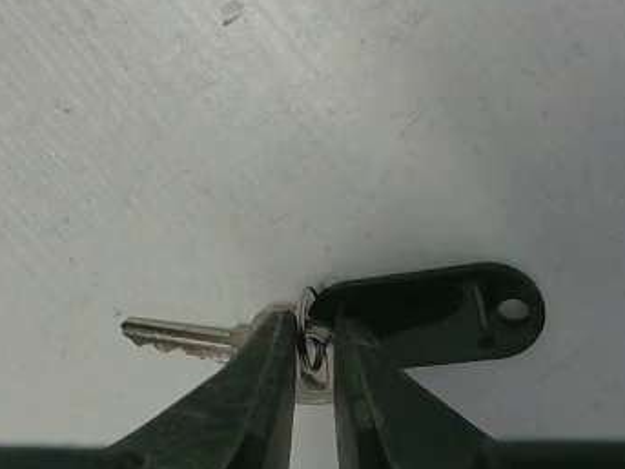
Estimate the camera's range to point (x=301, y=17). (in inches) Return JSON.
Answer:
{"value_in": 5}
Which one is deeper in the image, point (x=609, y=77) or point (x=607, y=402)? Return JSON.
Answer:
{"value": "point (x=607, y=402)"}
Distance of point (x=350, y=81) relative to point (x=365, y=300)? (in inches) Return JSON.
Answer:
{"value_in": 2}
Going by depth from the camera, is point (x=365, y=300) the nearer one relative to point (x=547, y=41)? Return JSON.
Answer:
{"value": false}
Could you estimate how far point (x=425, y=232) is from the camera? (in inches) Return JSON.
Answer:
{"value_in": 6}
Where along the depth axis is point (x=350, y=81), counting from the camera? (in inches) Return JSON.
Answer:
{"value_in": 5}
